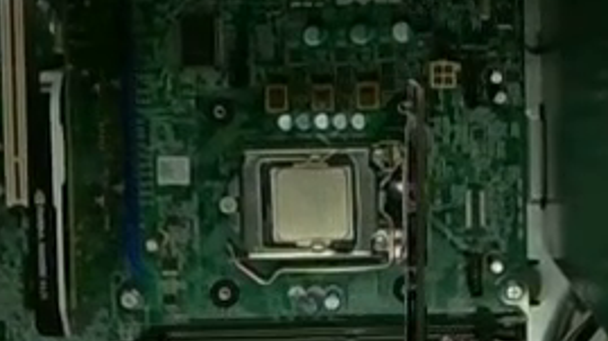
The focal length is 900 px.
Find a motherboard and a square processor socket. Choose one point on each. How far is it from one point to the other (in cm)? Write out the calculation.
Motherboard: at (172, 179), depth ≈ 36.6 cm
Square processor socket: at (308, 206), depth ≈ 36.2 cm
Gap across the image ≈ 5.7 cm
Depth gap = 36.6 - 36.2 = 0.4 cm
Total distance = √(gap across the image² + depth gap²) = √(5.7² + 0.4²) = 5.7 cm
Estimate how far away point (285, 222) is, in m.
0.36
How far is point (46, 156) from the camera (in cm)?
29.5
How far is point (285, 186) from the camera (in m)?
0.36
